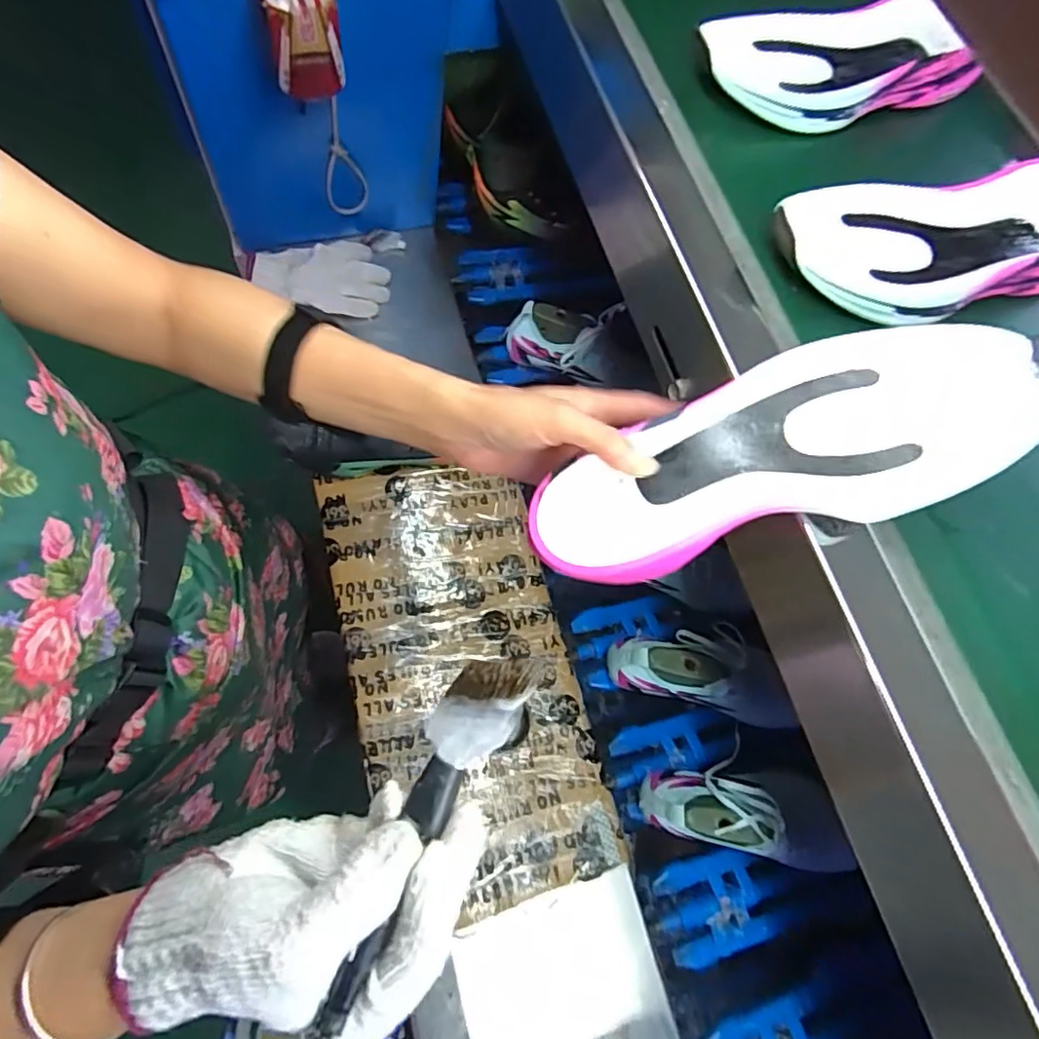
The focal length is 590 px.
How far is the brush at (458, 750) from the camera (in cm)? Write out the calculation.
Opposite edges: (537, 661), (310, 1030)
Real size parallel to the image plane ≈ 17.9 cm
Apparent size = √((537 - 310)² + (1030 - 661)²) = 433 px
Depth = focal length × real size / apparent size = 590 × 17.9 / 433 = 24.4 cm
